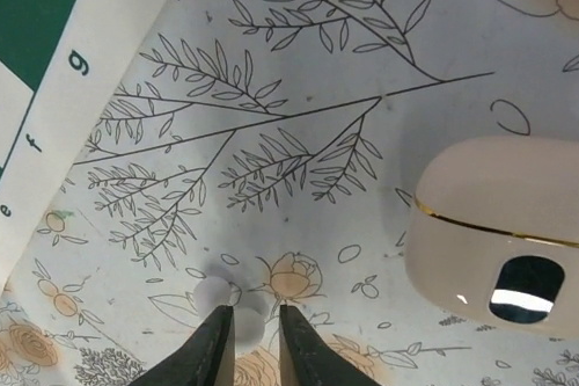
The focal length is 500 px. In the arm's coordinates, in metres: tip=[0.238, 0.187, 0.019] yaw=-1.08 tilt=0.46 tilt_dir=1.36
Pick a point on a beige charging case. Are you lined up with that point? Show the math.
Beige charging case: at (548, 233)
Spot straight below the gripper: (274, 285)
Gap right in the picture ≈ 0.066 m
Gap up in the picture ≈ 0.047 m
Picture right, in the arm's axes = (cos(yaw), sin(yaw)) = (cos(-1.08), sin(-1.08)) = (0.471, -0.882)
Picture up, in the arm's axes = (-sin(yaw), cos(yaw)) = (0.882, 0.471)
Move = gap right · picture right + gap up · picture up = 0.066 · (0.471, -0.882) + 0.047 · (0.882, 0.471) = (0.073, -0.036) m
New position = tip + move = (0.238, 0.187) + (0.073, -0.036) = (0.311, 0.151) m
Distance to move = √(0.073² + (-0.036)²) = 0.081 m
Lined up (within 0.02 m)? 0.081 ≥ 0.02, so no
